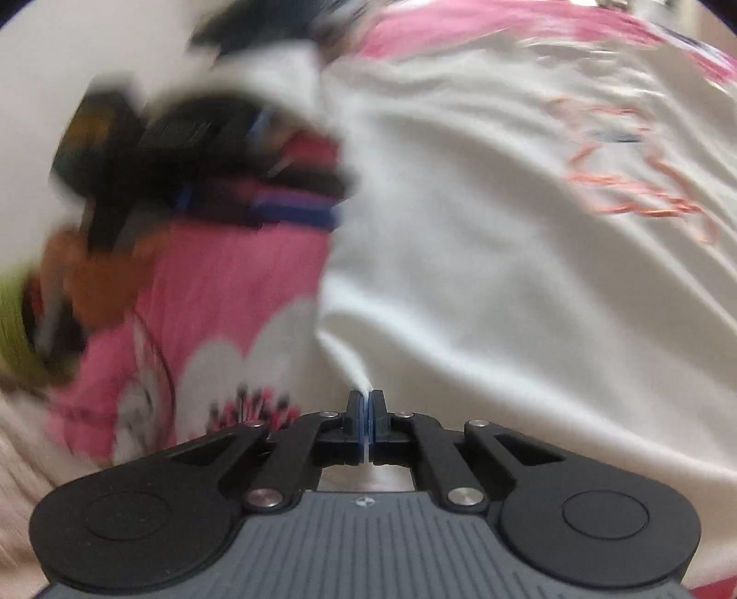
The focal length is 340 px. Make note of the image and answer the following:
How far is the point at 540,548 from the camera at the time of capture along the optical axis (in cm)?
4.2

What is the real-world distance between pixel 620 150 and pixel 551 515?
0.308 metres

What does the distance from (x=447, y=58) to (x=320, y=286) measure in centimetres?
33.9

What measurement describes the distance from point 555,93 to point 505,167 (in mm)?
145

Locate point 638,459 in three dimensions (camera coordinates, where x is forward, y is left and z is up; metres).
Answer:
(0.133, -0.147, -0.077)

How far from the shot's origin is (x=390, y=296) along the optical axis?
0.232 meters

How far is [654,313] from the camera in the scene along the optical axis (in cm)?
15.8

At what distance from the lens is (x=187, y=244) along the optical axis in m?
0.330

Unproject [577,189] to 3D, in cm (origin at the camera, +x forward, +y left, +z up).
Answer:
(20.7, -15.4, 9.3)

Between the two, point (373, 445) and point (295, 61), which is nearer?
point (373, 445)

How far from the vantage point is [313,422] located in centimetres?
9.6

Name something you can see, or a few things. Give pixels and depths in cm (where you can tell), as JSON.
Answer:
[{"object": "white shirt", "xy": [483, 277], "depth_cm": 21.1}, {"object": "fluffy cream sleeve", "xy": [19, 460]}]

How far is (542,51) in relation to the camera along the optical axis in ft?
0.969

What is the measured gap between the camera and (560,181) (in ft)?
0.700

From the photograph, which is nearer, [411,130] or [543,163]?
[543,163]

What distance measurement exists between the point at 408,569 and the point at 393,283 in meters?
0.203

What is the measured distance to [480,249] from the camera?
219mm

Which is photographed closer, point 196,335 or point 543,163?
point 543,163
